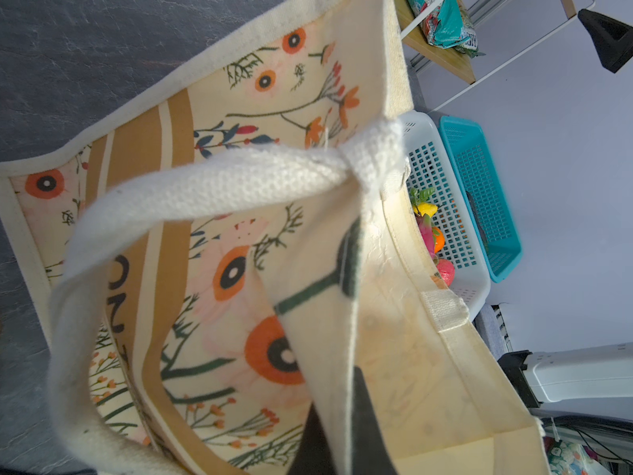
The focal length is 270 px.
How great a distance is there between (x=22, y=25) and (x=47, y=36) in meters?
0.016

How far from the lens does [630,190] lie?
1.686 feet

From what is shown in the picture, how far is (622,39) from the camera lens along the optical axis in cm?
29.7

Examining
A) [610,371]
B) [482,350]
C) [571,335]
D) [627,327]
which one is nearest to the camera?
[482,350]

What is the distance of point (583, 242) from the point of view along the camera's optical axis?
58.1 cm

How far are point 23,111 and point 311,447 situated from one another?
360mm

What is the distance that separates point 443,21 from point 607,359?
0.542 meters

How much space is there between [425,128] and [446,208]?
153 millimetres

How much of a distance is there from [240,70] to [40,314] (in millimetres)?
248

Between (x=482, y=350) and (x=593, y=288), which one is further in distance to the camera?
(x=593, y=288)

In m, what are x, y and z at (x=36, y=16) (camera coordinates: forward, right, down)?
(0.281, -0.274, -0.203)

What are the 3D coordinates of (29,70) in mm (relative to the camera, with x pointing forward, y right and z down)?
(268, -267, -146)

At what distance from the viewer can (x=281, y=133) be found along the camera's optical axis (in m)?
0.138

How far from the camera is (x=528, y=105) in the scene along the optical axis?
2.053ft

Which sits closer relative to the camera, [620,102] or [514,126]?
[620,102]

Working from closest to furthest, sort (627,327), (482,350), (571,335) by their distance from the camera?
(482,350), (627,327), (571,335)

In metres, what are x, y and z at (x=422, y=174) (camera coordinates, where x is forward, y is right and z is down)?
(0.538, 0.222, -0.123)

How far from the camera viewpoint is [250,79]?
149mm

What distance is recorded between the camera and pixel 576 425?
620mm

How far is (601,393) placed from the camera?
350 mm

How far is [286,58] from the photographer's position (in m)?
0.138

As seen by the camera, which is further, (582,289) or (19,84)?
(582,289)

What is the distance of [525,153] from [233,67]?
0.771m
